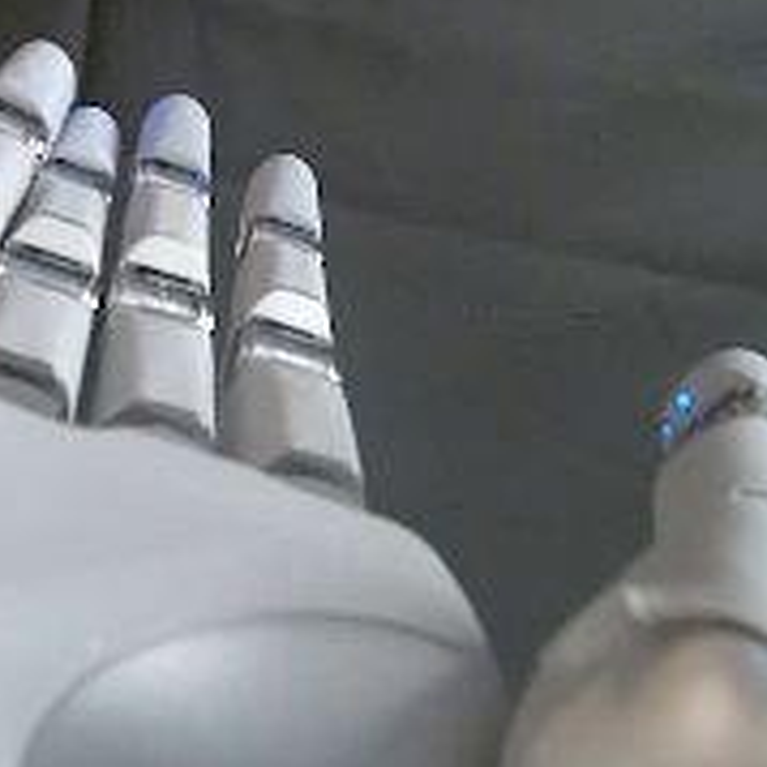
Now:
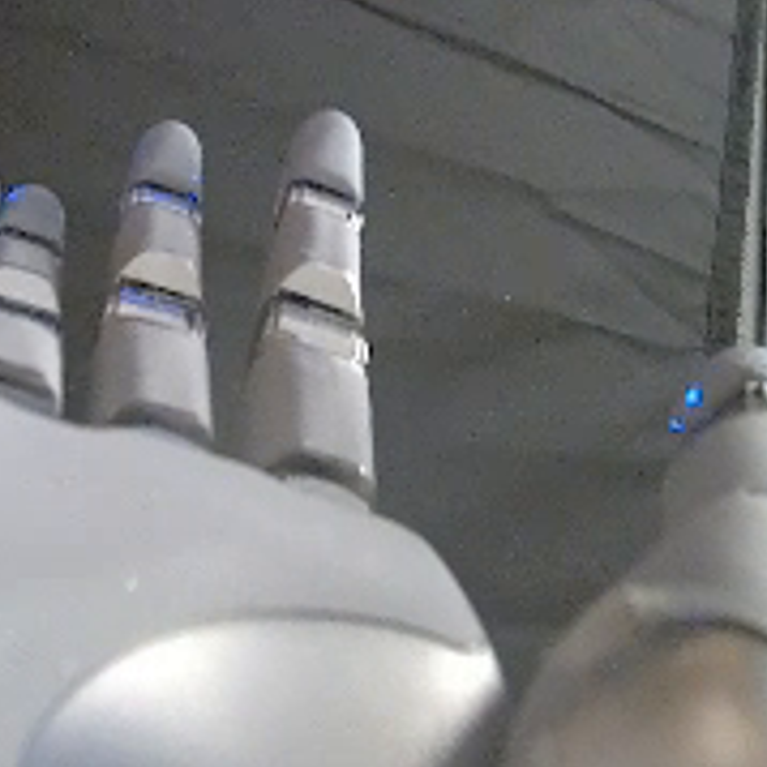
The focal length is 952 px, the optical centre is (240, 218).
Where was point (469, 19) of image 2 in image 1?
out of view
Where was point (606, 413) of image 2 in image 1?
out of view
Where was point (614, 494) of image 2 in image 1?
out of view
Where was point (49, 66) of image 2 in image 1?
out of view
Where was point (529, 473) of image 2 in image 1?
out of view
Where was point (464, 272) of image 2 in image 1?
out of view
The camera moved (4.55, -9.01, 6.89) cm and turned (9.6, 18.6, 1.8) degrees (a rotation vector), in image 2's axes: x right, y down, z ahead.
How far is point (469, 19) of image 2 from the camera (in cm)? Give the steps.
In image 1: out of view, so can't triangulate
Estimated depth ≈ 70.3 cm
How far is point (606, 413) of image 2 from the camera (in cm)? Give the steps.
In image 1: out of view, so can't triangulate
Estimated depth ≈ 72.0 cm
